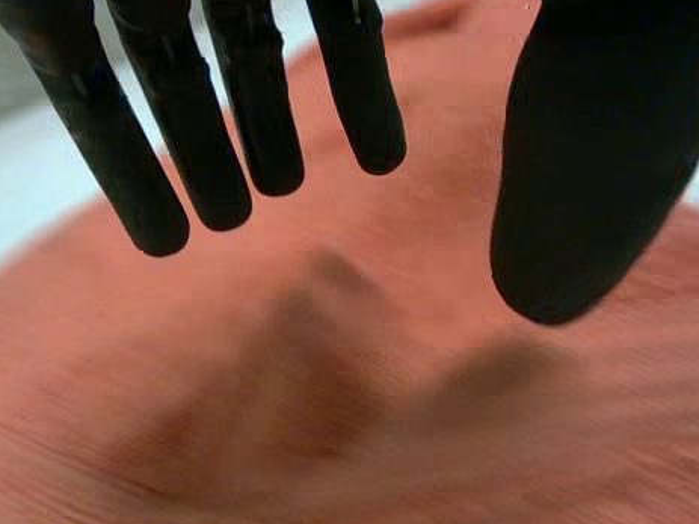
Depth of the surface at x=148, y=382 from the viewer?
Answer:
approximately 217 millimetres
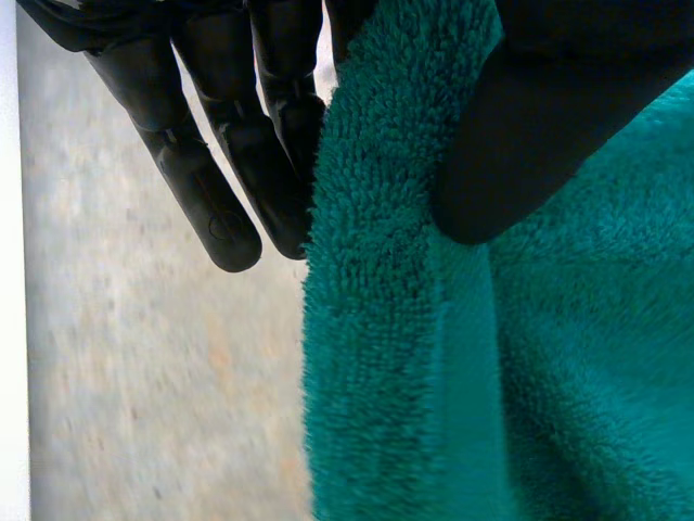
Depth of the surface at x=244, y=280 from the viewer?
Answer:
approximately 581 millimetres
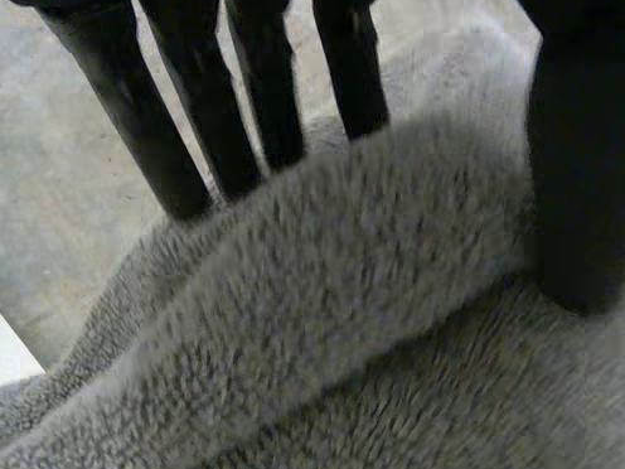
Depth of the surface at x=37, y=72 from the viewer?
Answer:
approximately 490 millimetres
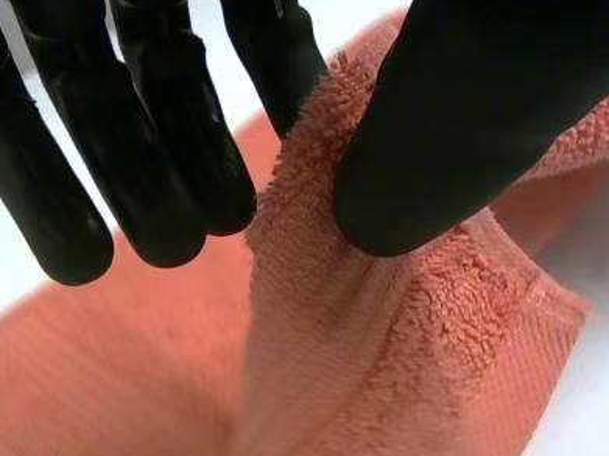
Depth of the surface at x=92, y=319 from the viewer?
Answer:
approximately 316 millimetres
